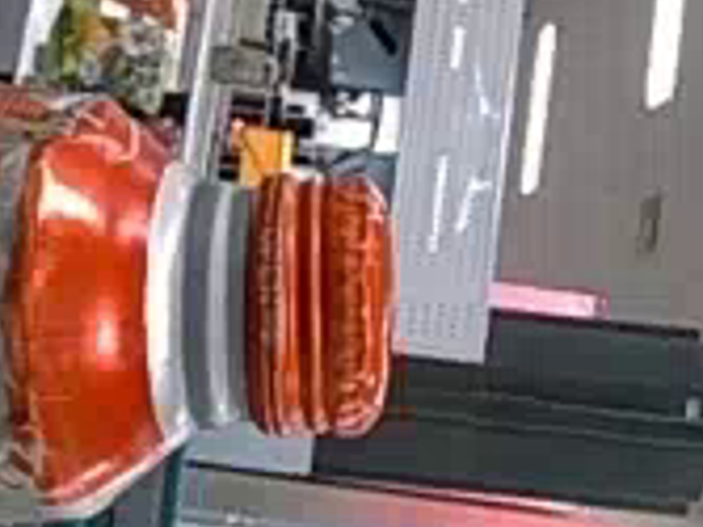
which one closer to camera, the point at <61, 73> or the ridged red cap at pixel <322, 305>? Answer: ridged red cap at pixel <322, 305>
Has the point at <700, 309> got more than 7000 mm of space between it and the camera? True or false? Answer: False.
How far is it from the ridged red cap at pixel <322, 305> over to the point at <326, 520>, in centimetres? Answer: 227
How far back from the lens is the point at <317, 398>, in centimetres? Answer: 13
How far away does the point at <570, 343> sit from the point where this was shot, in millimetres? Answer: 1697
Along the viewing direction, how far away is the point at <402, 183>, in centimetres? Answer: 166
